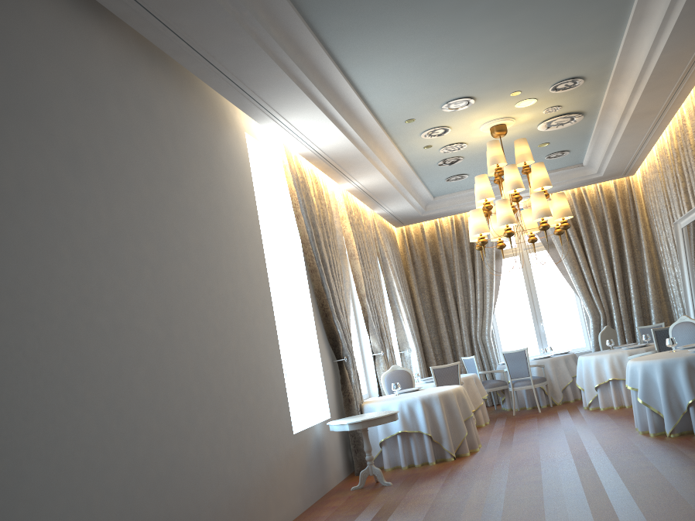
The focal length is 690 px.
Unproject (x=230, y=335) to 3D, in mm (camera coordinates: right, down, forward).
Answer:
(-1040, 667, 6087)

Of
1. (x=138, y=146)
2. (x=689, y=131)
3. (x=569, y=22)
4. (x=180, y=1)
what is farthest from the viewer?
(x=689, y=131)

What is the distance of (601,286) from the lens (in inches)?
540

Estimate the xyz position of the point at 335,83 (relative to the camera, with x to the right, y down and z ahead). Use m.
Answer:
(-0.13, -1.85, 7.20)

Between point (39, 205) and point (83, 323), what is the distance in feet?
2.41

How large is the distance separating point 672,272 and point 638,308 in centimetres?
119

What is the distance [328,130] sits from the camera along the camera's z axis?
26.2 feet

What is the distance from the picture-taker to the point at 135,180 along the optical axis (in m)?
5.07

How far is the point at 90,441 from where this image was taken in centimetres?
395

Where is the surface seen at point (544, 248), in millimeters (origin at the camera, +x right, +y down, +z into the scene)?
(4170, -261, 14520)

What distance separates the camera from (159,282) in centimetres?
508

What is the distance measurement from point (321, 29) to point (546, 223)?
4.25m

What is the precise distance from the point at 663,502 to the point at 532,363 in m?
7.50

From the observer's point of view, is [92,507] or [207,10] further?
[207,10]

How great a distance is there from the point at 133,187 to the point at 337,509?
373cm

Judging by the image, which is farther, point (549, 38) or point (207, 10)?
point (549, 38)

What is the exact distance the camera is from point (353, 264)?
10.9m

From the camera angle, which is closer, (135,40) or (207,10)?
(207,10)

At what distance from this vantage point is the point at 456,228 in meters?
14.8

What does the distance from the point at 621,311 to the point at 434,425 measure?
6.75 m

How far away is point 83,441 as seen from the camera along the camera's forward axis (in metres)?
3.89

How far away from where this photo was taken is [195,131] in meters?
6.28

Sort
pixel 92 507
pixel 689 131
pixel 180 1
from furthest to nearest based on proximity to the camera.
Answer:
1. pixel 689 131
2. pixel 180 1
3. pixel 92 507
